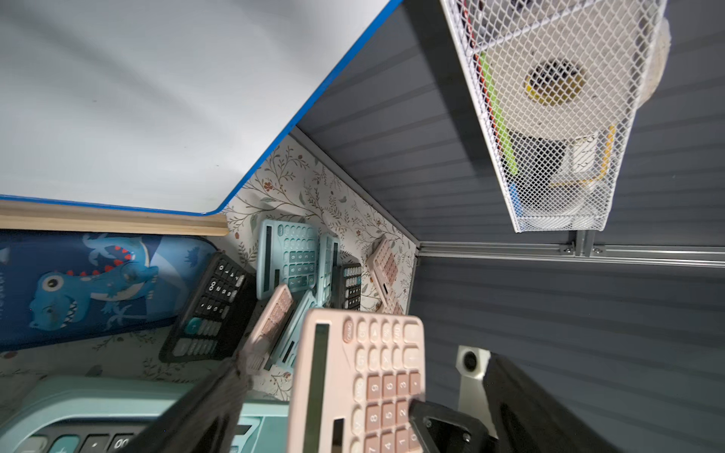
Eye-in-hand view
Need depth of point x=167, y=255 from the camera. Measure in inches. 11.7 inches
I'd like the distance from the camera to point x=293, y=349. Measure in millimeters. 438 millimeters
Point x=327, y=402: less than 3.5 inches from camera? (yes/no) no
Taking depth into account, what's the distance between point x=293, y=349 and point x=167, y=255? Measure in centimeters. 24.5 centimeters
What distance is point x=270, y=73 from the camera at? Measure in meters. 0.169 meters
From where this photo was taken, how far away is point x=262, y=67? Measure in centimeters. 16.4 centimeters
